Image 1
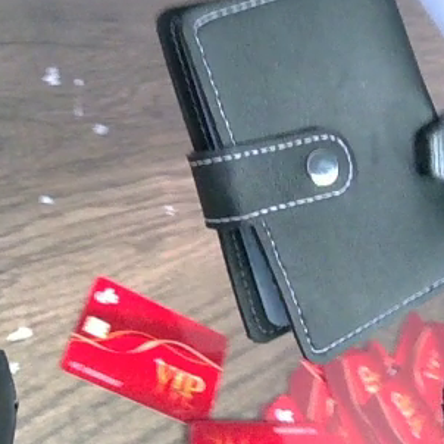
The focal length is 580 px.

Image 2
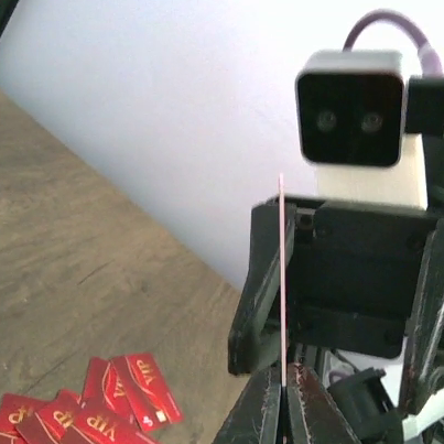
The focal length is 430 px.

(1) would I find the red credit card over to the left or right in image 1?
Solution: left
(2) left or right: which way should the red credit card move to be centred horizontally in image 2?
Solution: right
